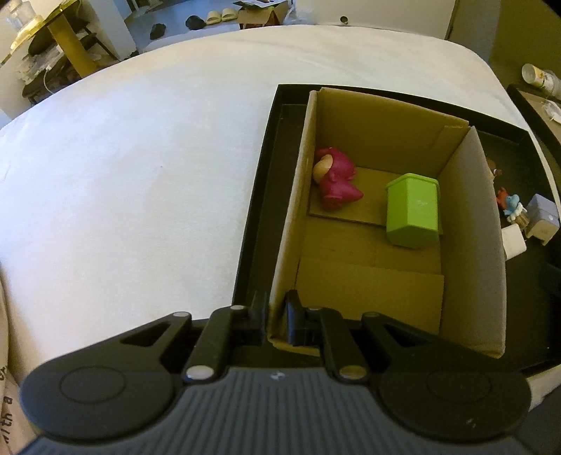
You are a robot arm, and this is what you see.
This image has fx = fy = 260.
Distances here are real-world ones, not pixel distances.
Question: Measure point (335, 282) to point (296, 30), straight line.
Answer: 488 millimetres

Question: Is point (426, 95) more distant from the camera than 700 millimetres? Yes or no?
Answer: No

Question: what is distance between point (114, 176) and point (292, 98)
Answer: 266 millimetres

Question: Relative to point (292, 98), how far back does point (296, 30) sit?
Answer: 96 millimetres

Question: What's the range from the camera to point (114, 176)?
Answer: 309 millimetres

Question: How far into the scene is point (391, 35), counting from the camera?
Answer: 383 millimetres

